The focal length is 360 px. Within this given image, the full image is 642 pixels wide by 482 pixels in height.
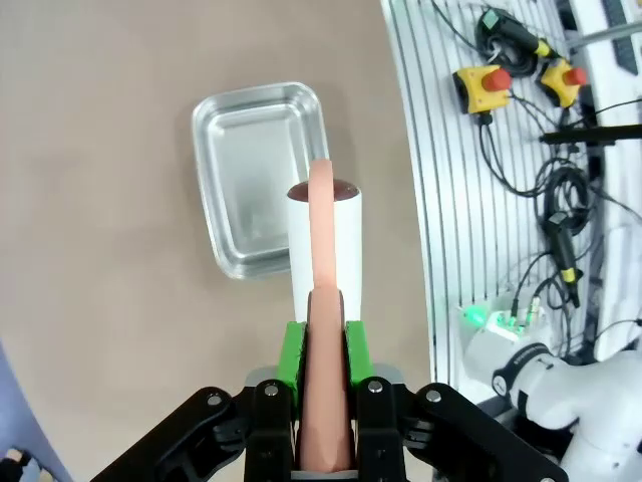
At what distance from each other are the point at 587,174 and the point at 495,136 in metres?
0.286

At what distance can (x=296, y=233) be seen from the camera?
0.640 ft

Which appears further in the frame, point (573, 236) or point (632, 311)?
point (632, 311)

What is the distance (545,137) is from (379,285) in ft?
1.483

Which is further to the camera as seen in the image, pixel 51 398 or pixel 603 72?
pixel 603 72

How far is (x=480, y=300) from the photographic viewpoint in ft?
2.158

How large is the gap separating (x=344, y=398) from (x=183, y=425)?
54 millimetres

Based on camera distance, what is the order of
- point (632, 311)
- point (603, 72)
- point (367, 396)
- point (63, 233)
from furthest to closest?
point (632, 311) > point (603, 72) > point (63, 233) > point (367, 396)

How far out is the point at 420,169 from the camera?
0.586 meters

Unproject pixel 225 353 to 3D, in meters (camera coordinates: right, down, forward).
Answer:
(-0.115, 0.131, 0.420)

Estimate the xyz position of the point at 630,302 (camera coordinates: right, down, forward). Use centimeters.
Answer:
(85.2, 15.5, 72.9)

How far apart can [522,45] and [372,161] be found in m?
0.458

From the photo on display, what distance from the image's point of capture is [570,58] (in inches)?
24.43

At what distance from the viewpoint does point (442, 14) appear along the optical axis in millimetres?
540

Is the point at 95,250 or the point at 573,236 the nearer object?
the point at 95,250

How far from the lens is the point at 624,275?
2.308 feet

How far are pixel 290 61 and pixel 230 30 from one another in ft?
0.265

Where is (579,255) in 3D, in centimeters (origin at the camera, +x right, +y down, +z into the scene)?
(59.0, 2.1, 68.2)

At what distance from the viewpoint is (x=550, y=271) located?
26.86 inches

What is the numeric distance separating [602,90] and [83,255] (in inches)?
41.02

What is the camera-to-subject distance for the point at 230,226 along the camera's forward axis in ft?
1.168

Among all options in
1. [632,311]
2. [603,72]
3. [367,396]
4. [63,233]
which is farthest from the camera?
[632,311]

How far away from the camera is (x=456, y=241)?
62.4cm
